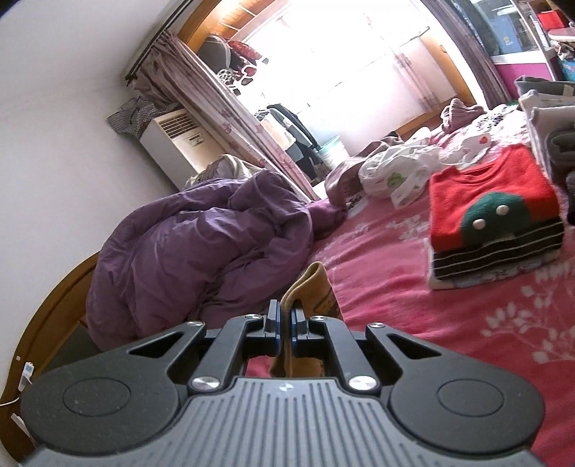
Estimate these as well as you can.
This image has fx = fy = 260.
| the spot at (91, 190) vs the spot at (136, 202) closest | spot at (91, 190) |
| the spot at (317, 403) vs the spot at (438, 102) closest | spot at (317, 403) |
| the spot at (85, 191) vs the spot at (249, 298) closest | spot at (249, 298) |
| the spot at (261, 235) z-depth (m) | 0.75 |
